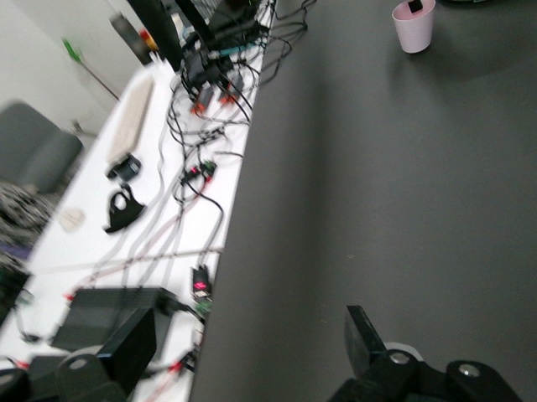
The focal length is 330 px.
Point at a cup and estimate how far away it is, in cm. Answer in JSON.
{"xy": [414, 25], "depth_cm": 65.4}
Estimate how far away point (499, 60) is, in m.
0.589
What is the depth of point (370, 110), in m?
0.663
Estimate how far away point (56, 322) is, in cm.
73.1
